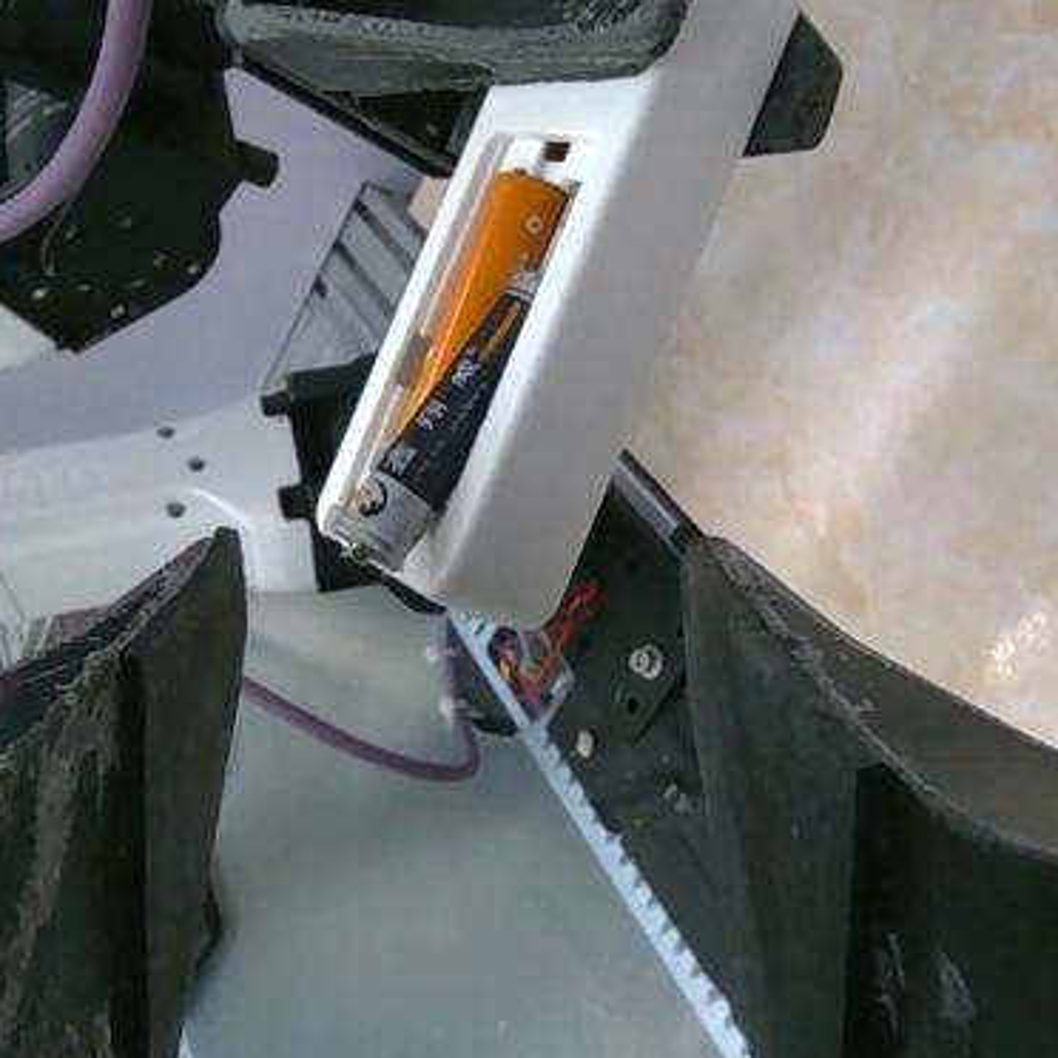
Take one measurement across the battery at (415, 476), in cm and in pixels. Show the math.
Real span ≈ 3.5 cm
Edges: (358, 555), (519, 334)
Span in pixels = √((519 − 358)² + (555 − 334)²) = 273 px
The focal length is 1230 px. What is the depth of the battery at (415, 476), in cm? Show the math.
Depth = focal length × real span ÷ span in pixels = 1230 × 3.5 ÷ 273 = 15.8 cm
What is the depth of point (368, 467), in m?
0.170
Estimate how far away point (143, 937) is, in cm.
10.1
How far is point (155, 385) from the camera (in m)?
0.788
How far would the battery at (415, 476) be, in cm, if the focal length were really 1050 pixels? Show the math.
Depth = focal length × real span ÷ span in pixels = 1050 × 3.5 ÷ 273 = 13.5 cm
